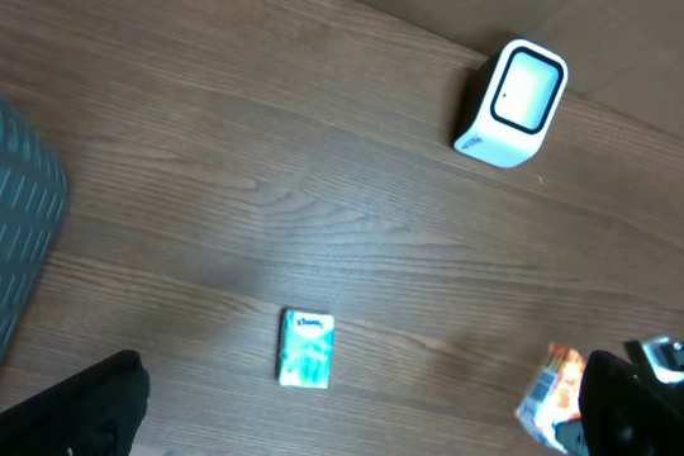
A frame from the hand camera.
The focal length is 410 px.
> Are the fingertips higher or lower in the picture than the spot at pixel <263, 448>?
higher
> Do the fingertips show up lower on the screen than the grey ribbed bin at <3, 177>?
yes
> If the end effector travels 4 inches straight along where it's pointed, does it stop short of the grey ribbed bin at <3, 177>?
yes
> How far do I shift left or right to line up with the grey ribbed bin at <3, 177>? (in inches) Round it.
8 inches to the left
